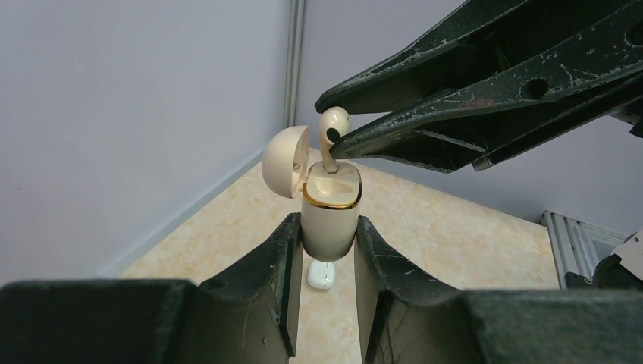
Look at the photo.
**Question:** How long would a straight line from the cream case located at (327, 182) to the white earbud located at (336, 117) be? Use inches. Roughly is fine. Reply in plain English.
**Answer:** Straight-line distance, the cream case located at (327, 182) to the white earbud located at (336, 117): 1 inch.

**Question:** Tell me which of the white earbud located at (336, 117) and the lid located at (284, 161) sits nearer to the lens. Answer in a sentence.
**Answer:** Between the white earbud located at (336, 117) and the lid located at (284, 161), the one that comes first in depth is the lid.

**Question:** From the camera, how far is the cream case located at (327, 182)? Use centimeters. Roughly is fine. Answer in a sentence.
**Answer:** From where the picture was taken, the cream case located at (327, 182) is about 13 centimeters away.

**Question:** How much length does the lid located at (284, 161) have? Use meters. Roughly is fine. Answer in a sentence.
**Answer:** A ruler laid along the lid located at (284, 161) would read about 0.03 meters.

